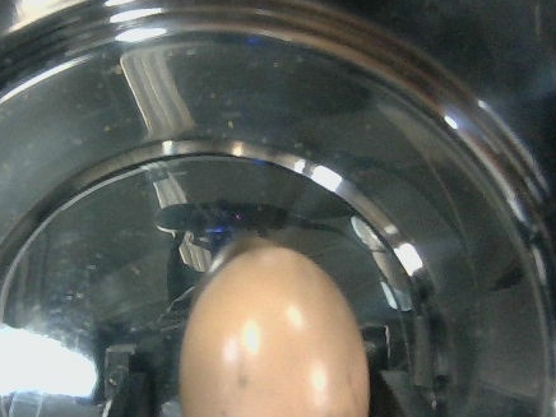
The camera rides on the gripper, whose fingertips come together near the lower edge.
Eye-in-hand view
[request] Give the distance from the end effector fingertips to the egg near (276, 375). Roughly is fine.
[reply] 3 centimetres
